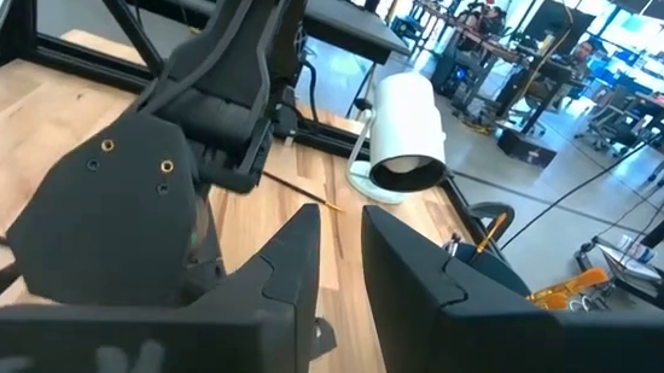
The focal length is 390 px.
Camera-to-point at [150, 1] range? Approximately 0.85 meters.
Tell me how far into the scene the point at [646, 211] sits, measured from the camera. Approximately 3.89 meters.
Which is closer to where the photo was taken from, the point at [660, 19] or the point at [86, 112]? The point at [86, 112].
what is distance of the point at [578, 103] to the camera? Approximately 4.87 meters.
